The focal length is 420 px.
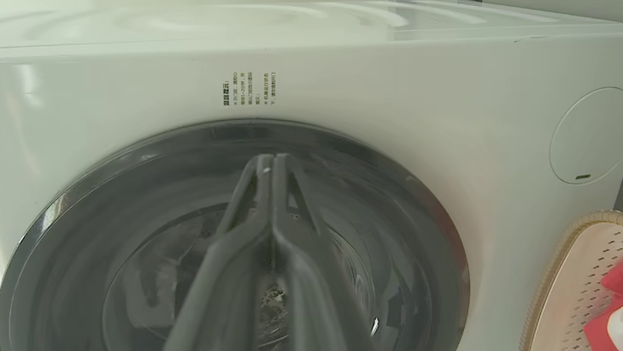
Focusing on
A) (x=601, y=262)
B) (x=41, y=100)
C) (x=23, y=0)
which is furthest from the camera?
(x=23, y=0)

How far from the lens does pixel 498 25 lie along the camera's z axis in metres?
0.474

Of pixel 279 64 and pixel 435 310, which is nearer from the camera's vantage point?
pixel 279 64

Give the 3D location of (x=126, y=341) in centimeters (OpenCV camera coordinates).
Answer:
(-20.9, 18.7, 47.6)

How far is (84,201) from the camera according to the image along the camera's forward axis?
36.1 cm

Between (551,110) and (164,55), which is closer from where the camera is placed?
(164,55)

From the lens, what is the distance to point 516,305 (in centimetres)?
52.2

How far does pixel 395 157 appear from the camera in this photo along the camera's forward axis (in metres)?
0.418

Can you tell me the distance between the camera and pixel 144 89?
0.355 meters

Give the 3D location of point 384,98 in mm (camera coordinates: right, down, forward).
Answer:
(68, -73, 396)

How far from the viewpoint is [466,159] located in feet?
1.422

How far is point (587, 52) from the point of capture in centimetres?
41.4

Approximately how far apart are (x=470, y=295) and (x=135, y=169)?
15.51 inches

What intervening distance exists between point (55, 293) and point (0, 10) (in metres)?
0.722

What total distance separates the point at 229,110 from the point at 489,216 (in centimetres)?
29.8

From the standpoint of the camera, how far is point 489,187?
0.451m

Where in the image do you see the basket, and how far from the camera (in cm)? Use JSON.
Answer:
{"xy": [565, 330], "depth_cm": 47.6}

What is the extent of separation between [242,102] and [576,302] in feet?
1.315
